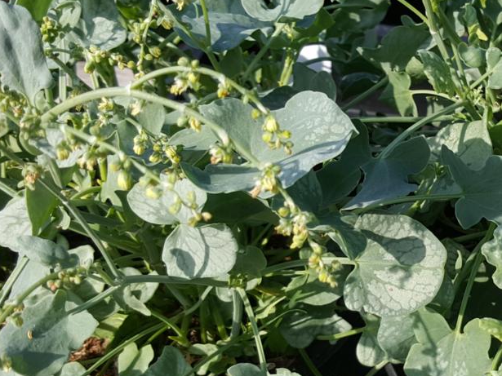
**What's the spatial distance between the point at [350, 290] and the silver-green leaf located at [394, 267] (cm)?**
2.2 cm

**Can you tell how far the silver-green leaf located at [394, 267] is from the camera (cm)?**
48.9 cm

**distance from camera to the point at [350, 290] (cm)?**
48.8 cm

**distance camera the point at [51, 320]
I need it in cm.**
48.7 cm

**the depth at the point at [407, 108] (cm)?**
62.3 cm

